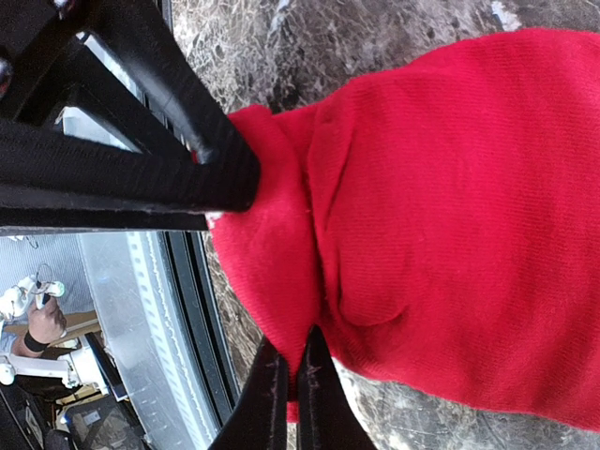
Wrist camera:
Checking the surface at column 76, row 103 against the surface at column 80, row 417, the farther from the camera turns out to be the surface at column 80, row 417.
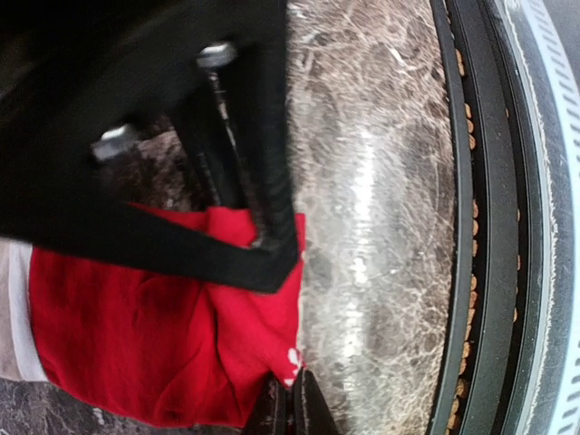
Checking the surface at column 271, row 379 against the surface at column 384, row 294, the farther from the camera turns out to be the surface at column 384, row 294.
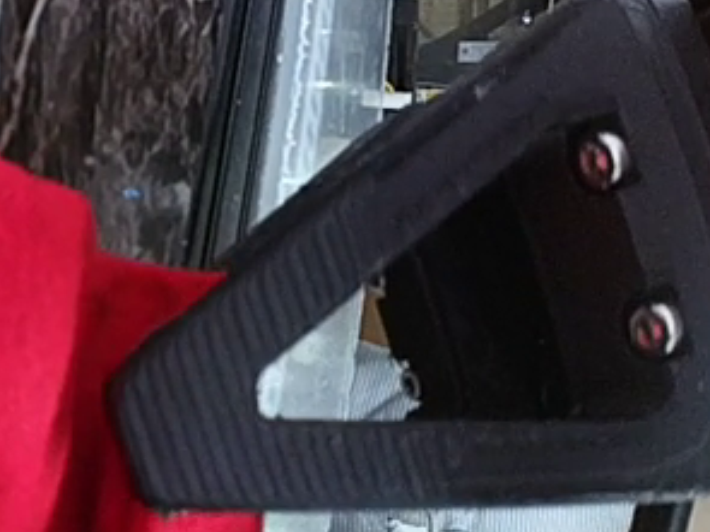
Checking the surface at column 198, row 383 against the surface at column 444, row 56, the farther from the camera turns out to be the surface at column 444, row 56.
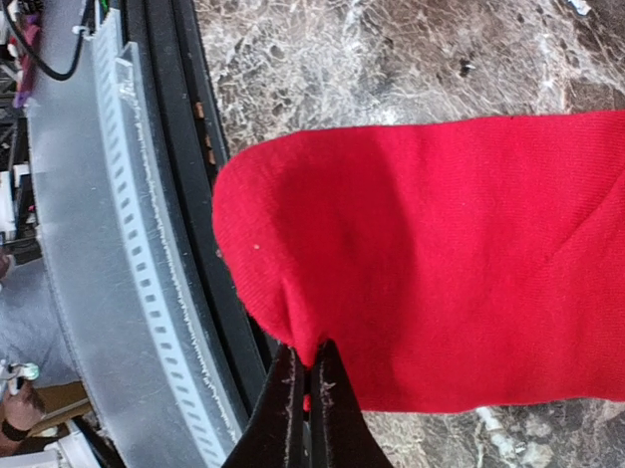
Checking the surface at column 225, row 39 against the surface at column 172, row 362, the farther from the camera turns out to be the surface at column 172, row 362.
